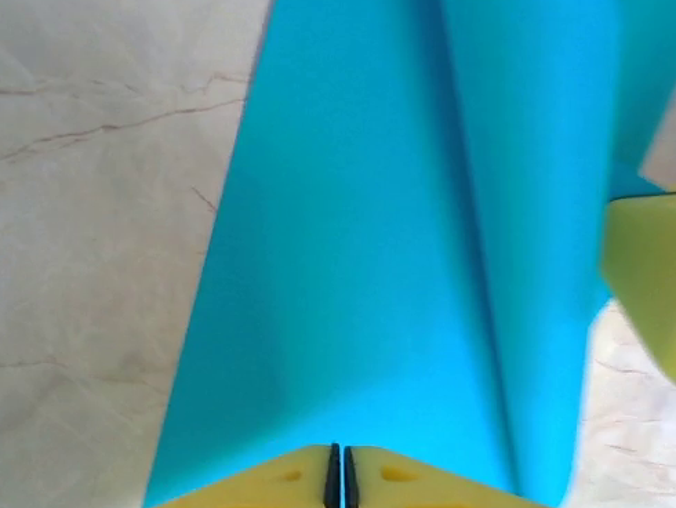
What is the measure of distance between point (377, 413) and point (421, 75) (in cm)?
6.7

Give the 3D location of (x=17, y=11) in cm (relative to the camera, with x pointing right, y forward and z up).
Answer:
(-4.0, 6.7, 3.0)

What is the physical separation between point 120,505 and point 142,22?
0.253 feet

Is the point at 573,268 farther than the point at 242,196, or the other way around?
the point at 573,268

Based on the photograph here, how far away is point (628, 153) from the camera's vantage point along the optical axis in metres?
0.128

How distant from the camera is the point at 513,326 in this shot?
121 millimetres

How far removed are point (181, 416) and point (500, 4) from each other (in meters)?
0.092

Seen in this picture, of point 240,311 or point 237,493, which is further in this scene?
point 240,311

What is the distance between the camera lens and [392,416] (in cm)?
11.5

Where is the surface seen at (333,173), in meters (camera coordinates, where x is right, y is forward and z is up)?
(-0.001, 0.093, 0.014)

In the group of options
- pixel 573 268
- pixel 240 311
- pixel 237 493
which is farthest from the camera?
pixel 573 268

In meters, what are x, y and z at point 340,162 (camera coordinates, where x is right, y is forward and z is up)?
(0.000, 0.093, 0.016)

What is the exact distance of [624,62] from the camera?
0.119 meters

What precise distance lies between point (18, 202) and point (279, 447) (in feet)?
0.206

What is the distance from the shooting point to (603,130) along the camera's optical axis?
11.6 cm

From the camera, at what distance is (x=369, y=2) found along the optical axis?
0.289ft

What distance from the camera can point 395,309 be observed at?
108mm

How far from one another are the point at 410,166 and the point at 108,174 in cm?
5.2

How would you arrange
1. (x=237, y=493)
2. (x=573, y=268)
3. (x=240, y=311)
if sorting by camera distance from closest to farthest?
(x=237, y=493), (x=240, y=311), (x=573, y=268)

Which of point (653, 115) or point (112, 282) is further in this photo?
point (653, 115)

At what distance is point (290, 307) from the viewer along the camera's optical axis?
0.316 feet

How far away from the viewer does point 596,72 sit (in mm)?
108

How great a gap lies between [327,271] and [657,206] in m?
0.067
